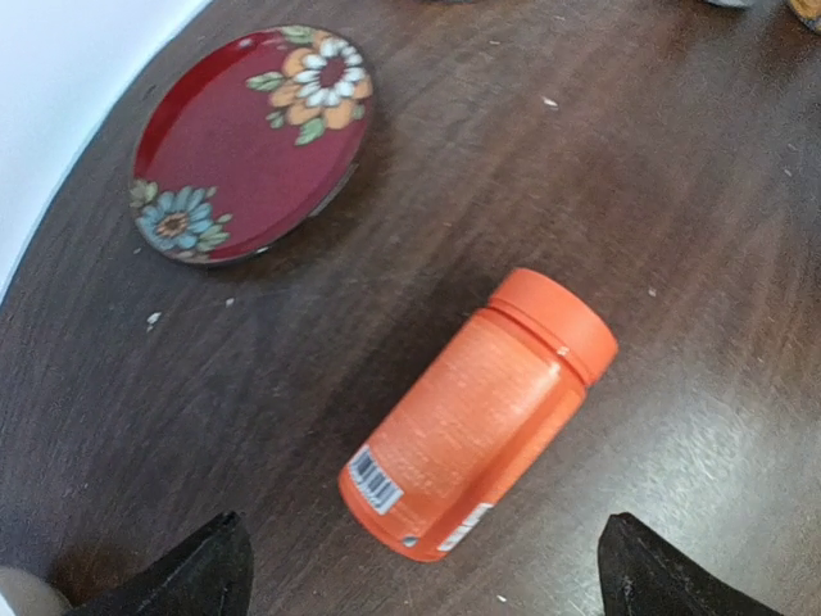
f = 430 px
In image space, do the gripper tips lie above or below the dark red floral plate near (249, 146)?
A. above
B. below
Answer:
B
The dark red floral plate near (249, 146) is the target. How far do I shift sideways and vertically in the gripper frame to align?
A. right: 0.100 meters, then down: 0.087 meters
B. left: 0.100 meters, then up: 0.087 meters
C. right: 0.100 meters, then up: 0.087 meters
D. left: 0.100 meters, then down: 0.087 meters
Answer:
B
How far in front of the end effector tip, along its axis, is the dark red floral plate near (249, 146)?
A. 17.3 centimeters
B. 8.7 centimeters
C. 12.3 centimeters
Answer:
A
